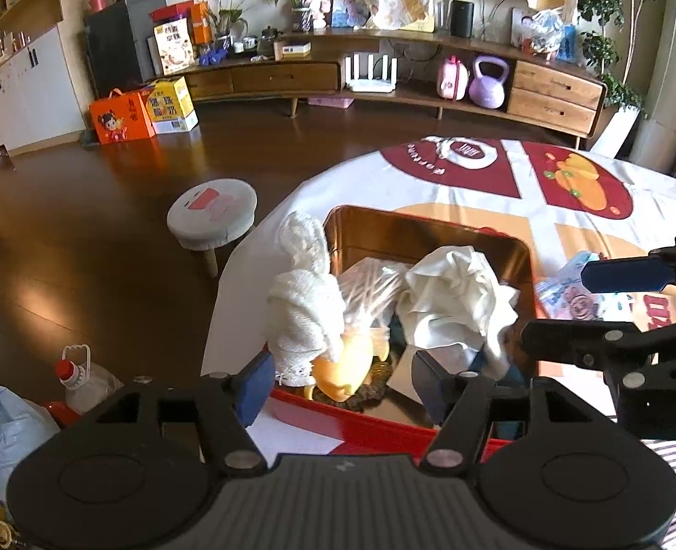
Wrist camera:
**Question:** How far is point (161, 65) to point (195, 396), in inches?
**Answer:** about 83.6 in

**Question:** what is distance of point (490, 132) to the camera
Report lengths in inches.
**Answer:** about 60.7 in

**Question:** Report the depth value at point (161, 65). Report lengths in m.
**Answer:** about 1.518 m

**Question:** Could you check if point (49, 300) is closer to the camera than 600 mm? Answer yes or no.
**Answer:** no

